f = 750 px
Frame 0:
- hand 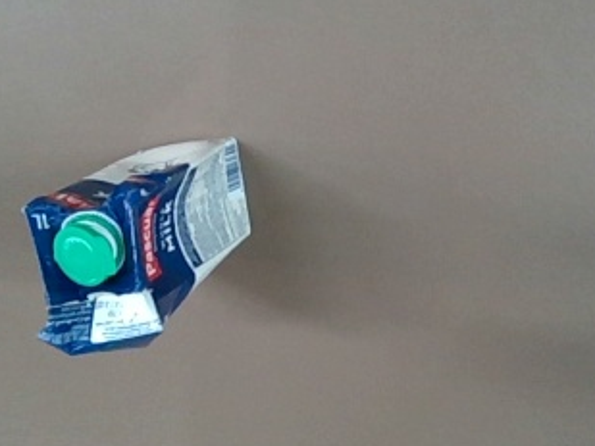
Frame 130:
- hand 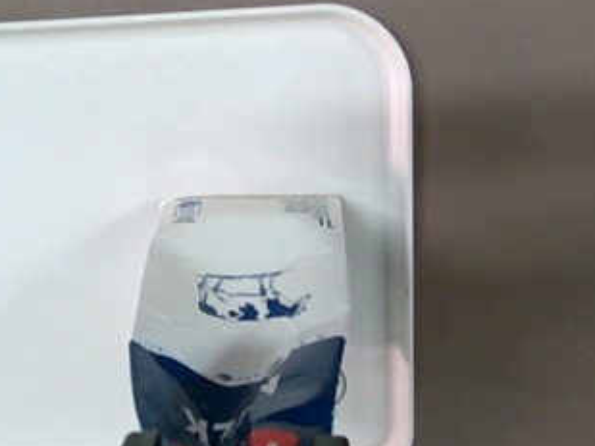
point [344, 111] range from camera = 30.0 cm
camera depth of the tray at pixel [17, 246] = 33.3 cm
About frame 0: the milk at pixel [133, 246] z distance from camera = 34.3 cm
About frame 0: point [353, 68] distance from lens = 50.0 cm
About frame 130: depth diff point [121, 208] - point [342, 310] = 10.1 cm
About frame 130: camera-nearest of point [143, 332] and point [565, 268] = point [143, 332]
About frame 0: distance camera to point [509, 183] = 50.3 cm
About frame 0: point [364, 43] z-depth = 49.5 cm
